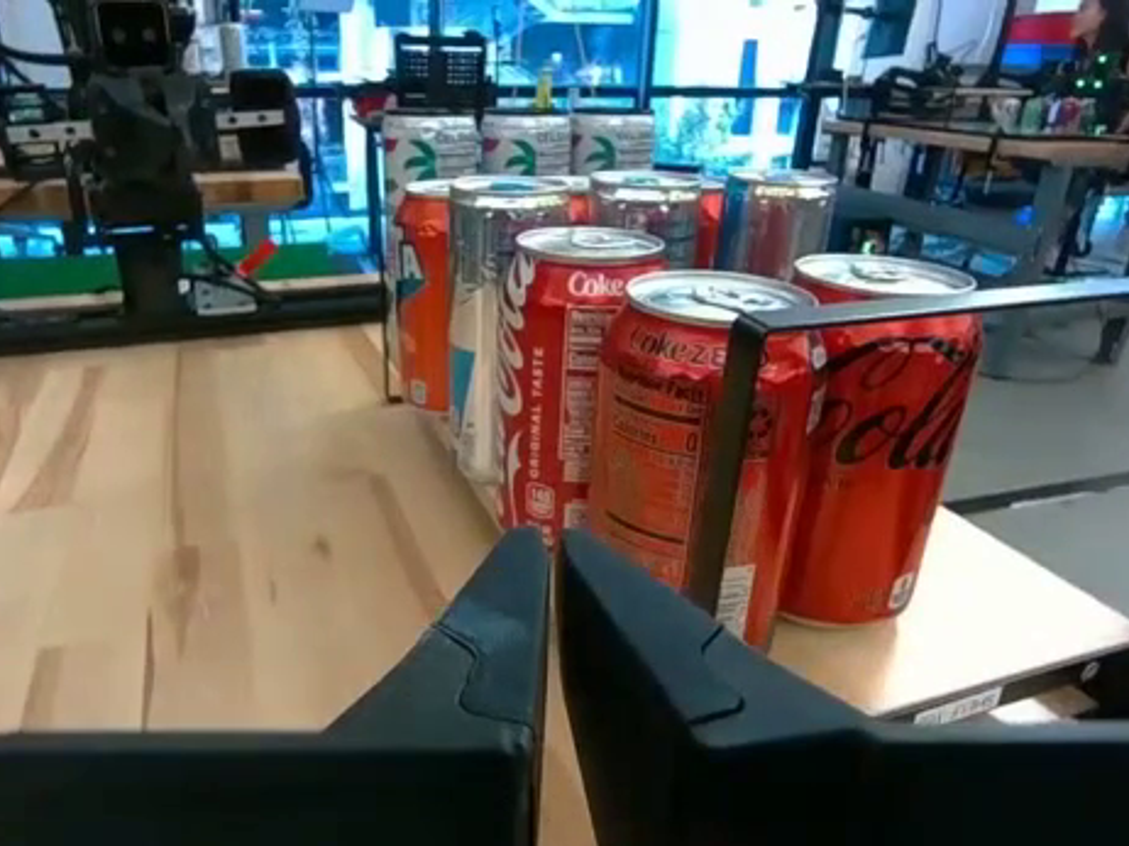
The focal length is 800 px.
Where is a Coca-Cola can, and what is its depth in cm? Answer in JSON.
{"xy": [643, 199], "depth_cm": 35.6}
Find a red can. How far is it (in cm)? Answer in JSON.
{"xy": [902, 363], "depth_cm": 24.7}
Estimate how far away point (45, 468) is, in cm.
45.0
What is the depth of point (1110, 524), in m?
1.879
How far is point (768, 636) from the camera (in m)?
0.276
